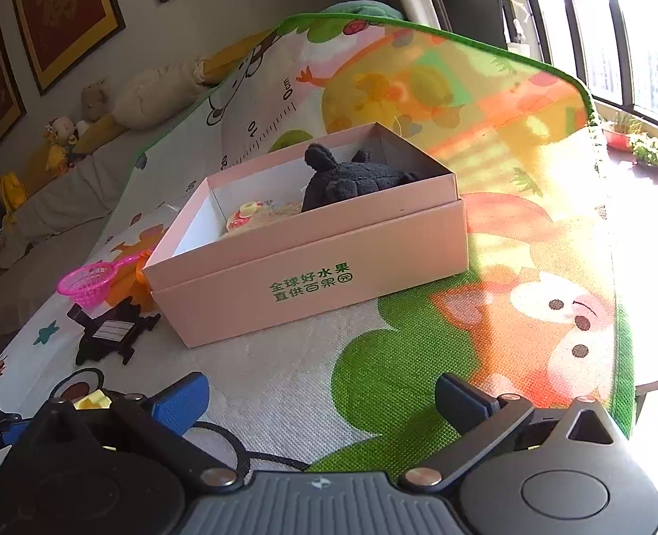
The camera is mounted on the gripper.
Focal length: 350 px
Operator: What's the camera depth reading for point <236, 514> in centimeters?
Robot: Looks like 4.5 centimeters.
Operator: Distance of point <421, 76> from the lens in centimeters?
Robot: 39.7 centimeters from the camera.
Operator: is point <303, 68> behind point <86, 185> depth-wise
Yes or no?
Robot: no
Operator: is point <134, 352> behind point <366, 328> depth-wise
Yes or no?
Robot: yes
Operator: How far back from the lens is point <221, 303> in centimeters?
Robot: It's 20.9 centimeters away.
